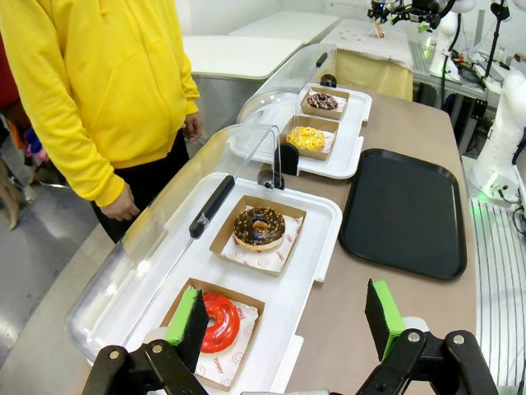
Check whether the width of the chocolate donut at x=258, y=226 is under 0.04 meters. Answer yes or no. No
Quick one: depth of the black tray at x=403, y=217? 0.570 meters
So how far away from us is the red-glazed donut at x=219, y=335 in this picture? 0.384 meters
The white paper at x=271, y=261 is how far from the camera? 0.504 meters
